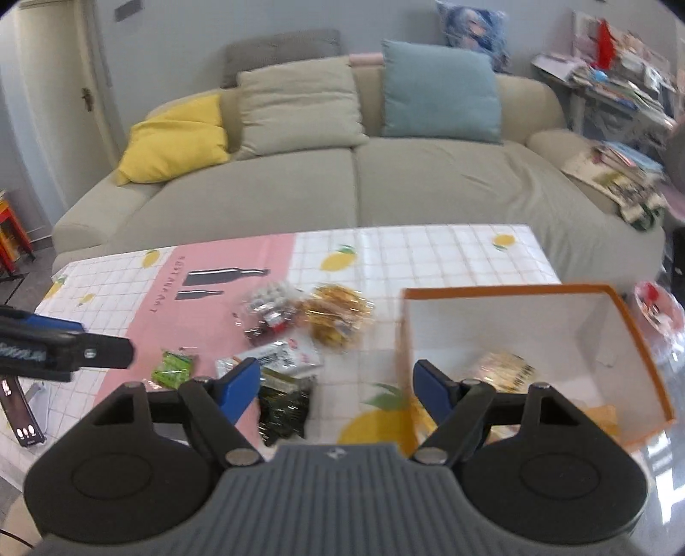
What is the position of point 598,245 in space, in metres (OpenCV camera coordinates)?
(0.702, -0.114, 0.649)

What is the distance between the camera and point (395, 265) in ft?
1.795

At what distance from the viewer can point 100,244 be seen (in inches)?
30.56

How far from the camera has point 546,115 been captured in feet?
3.367

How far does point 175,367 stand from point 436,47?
1308 mm

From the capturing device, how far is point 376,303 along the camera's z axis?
485 mm

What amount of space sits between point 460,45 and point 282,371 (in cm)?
137.6

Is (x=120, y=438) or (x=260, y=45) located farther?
(x=260, y=45)

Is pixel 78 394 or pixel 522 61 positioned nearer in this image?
pixel 78 394

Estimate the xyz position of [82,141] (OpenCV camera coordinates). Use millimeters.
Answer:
(-2211, -1274, 1905)

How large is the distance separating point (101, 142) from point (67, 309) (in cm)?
267.7

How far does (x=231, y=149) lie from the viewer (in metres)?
1.088

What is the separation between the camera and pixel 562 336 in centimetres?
38.2

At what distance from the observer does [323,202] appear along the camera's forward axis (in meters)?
0.745

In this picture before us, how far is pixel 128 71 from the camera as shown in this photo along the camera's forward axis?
1.095 meters

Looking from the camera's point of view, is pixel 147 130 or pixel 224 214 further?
pixel 147 130

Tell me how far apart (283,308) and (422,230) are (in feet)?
1.062
